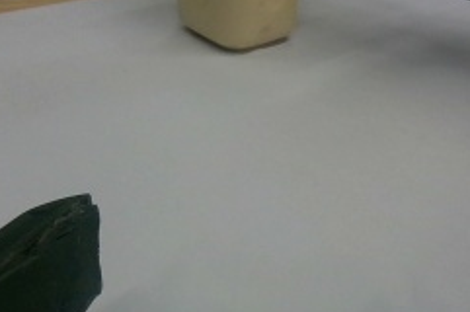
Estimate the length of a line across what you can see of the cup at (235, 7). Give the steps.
Real size ~ 9.9 cm
Endpoints: (178, 7), (297, 7)
Size in the image = 297 - 178 = 119 px
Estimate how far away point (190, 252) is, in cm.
18.6
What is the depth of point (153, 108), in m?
0.271
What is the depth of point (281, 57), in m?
0.350
